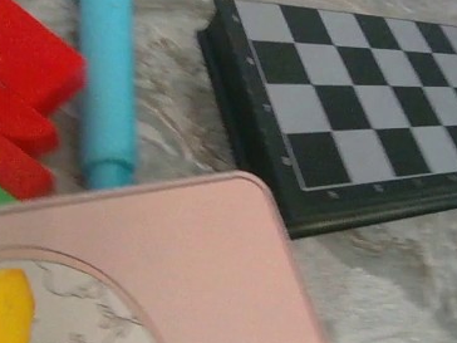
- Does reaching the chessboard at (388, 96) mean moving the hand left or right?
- right
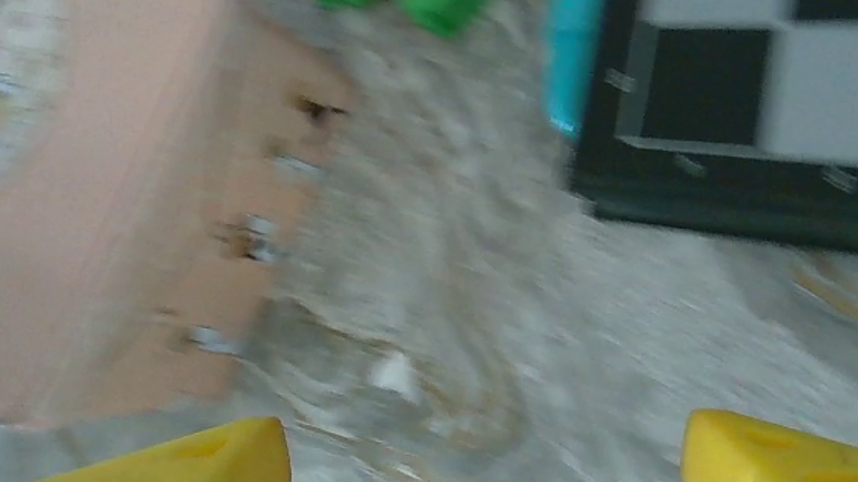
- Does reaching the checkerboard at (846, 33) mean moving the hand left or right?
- right
